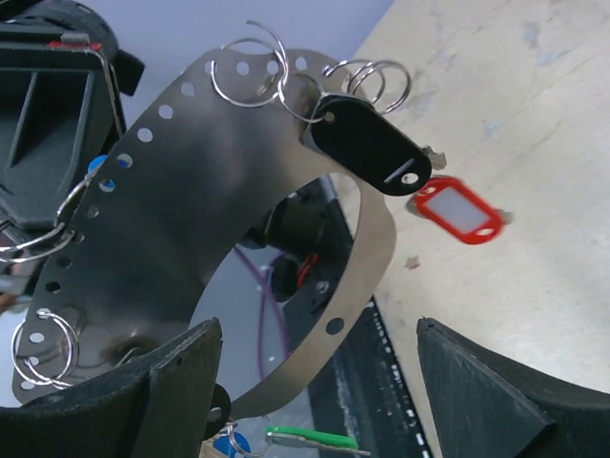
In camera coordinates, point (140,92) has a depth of sixty-seven centimetres.
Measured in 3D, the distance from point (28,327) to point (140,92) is sixty-two centimetres.
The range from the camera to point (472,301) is thirty-one centimetres.
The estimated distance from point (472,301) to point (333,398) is sixteen centimetres.
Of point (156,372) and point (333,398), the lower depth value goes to point (156,372).
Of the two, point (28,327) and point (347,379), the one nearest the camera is point (28,327).
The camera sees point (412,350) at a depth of thirty-four centimetres.
